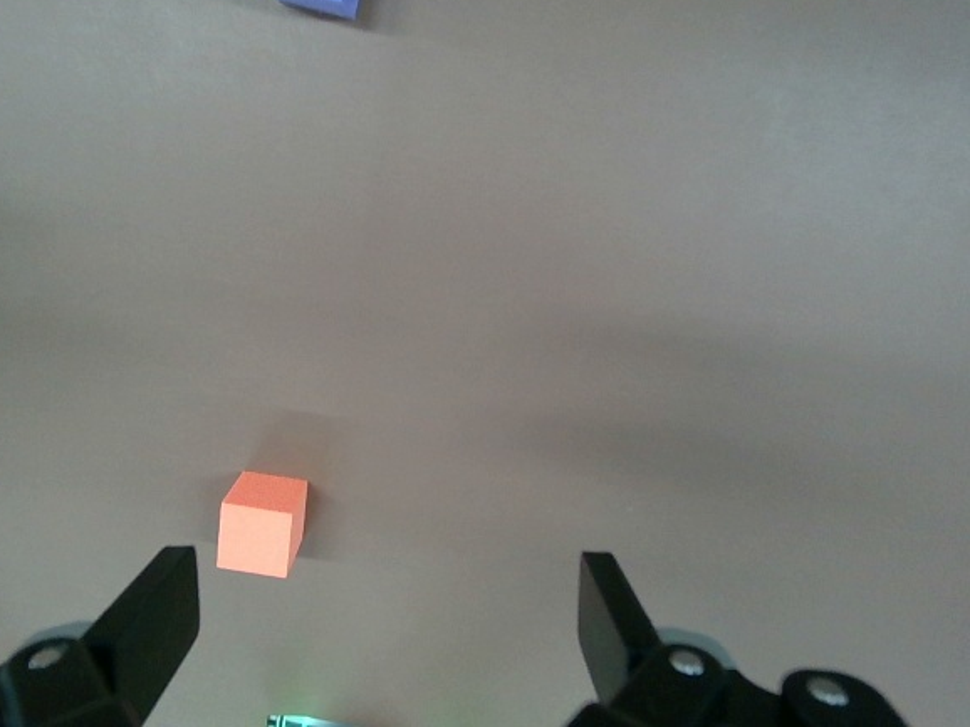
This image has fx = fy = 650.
Q: How far from the camera would you say the orange block near (262, 509) is?
Options: 108.5 cm | 53.6 cm
A: 53.6 cm
Q: Should you shift left or right to be lined up with the orange block near (262, 509)?
Options: left | right
A: left
